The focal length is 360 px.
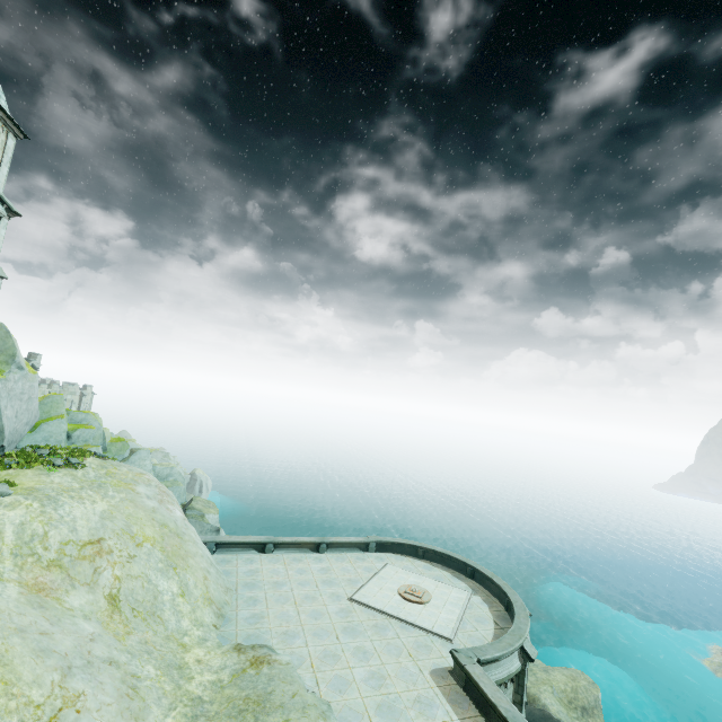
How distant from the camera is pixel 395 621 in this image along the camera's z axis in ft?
60.6

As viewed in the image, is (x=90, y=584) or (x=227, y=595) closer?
(x=90, y=584)

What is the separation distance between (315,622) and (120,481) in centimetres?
1278

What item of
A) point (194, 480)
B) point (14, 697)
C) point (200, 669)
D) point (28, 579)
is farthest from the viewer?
point (194, 480)

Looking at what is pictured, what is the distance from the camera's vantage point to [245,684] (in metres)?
12.9

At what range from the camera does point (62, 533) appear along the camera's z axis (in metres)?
14.1

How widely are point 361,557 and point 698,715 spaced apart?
34.6m

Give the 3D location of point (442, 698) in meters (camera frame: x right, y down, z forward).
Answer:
(3.15, 13.00, 13.89)

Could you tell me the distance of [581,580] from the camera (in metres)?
59.5

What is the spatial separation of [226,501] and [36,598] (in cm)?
6776

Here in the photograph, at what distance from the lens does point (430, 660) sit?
52.2 ft

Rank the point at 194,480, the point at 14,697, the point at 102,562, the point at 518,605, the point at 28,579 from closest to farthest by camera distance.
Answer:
the point at 14,697
the point at 28,579
the point at 102,562
the point at 518,605
the point at 194,480

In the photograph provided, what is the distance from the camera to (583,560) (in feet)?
258

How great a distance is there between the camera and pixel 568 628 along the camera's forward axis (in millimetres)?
45531

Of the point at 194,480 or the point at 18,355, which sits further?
the point at 194,480

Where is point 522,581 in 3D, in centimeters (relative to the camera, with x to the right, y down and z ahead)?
(2660, 3624, 5931)

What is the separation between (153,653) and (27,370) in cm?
1593

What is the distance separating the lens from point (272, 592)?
19594 mm

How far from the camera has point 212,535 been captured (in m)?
25.4

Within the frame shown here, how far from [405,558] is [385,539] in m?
1.91

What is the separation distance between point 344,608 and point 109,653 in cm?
1096

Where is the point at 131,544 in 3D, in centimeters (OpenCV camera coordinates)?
(-1018, 812, 1600)
